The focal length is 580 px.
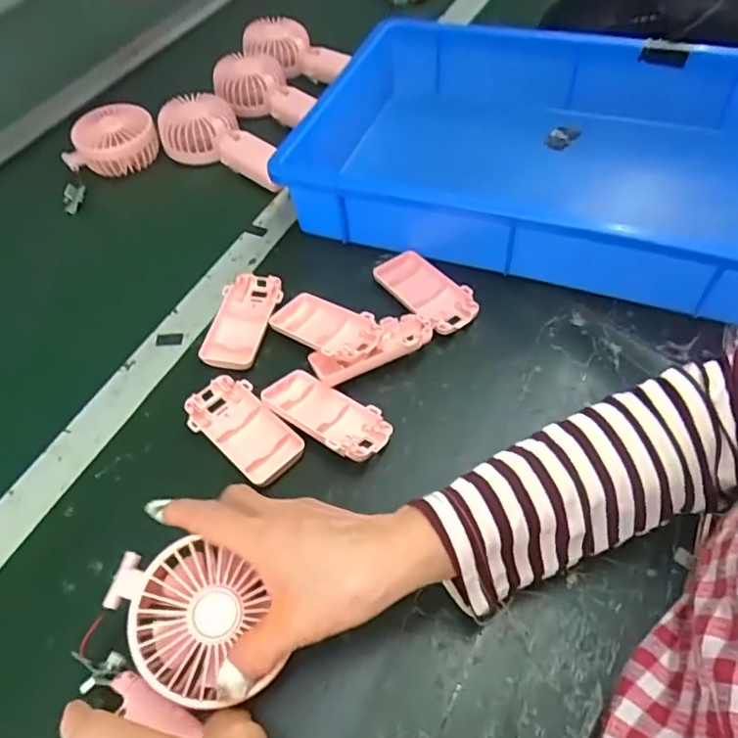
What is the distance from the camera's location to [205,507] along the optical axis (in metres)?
0.319

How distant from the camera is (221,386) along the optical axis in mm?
446

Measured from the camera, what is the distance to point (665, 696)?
0.845ft

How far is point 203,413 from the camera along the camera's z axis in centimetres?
43.4

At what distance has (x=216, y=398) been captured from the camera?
446 millimetres

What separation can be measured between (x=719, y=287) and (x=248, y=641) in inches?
15.50

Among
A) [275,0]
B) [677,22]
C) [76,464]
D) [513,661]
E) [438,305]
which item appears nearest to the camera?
[513,661]

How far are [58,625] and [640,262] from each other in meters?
0.462

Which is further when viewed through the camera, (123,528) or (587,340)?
(587,340)

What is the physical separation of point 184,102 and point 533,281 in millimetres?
440

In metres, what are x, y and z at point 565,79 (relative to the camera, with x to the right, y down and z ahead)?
(0.202, -0.297, 0.598)

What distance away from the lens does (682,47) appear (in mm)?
566

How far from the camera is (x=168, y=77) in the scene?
88.6cm

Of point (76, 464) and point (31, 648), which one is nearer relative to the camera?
point (31, 648)

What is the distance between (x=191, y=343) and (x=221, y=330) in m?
0.031

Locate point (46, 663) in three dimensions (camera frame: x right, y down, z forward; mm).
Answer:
(-194, 177, 349)

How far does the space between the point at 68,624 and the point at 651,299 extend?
0.471 metres

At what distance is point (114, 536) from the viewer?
15.34 inches

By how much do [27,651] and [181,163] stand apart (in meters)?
0.511

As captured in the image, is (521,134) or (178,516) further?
(521,134)

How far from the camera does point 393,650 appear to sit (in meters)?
0.335

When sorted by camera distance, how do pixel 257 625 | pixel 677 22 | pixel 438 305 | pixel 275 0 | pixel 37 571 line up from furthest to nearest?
1. pixel 275 0
2. pixel 677 22
3. pixel 438 305
4. pixel 37 571
5. pixel 257 625

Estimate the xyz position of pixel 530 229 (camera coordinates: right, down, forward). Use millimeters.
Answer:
(121, -104, 435)
